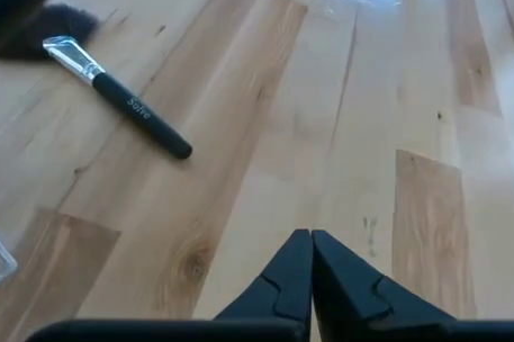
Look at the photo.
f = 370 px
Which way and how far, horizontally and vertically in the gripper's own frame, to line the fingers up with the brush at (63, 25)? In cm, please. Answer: left: 15.4 centimeters, then up: 7.3 centimeters
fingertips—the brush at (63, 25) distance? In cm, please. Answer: approximately 23.6 centimeters
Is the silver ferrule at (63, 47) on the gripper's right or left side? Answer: left
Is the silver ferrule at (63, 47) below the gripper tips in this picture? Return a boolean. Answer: false
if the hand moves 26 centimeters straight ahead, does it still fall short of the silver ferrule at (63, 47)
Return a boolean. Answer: false
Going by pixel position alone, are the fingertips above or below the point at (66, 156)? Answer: below
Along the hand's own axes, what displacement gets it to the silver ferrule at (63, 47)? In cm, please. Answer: left: 14.0 centimeters, then up: 5.9 centimeters, then forward: 13.5 centimeters
